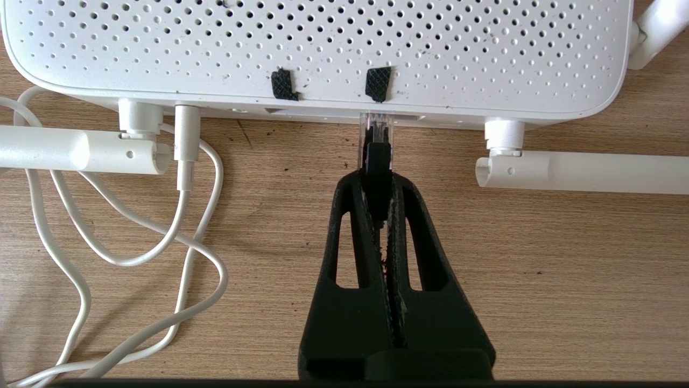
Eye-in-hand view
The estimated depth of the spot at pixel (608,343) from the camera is one hundred fifty-four millimetres.
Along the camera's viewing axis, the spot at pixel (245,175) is one hundred forty-three millimetres out.
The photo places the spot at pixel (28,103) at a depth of one hundred thirty-six millimetres.
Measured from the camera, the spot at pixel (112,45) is one hundred three millimetres away.
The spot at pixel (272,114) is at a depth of one hundred twenty-seven millimetres.
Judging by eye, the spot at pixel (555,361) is one hundred fifty-three millimetres from the camera.
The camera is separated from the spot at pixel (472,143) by one hundred forty-six millimetres.
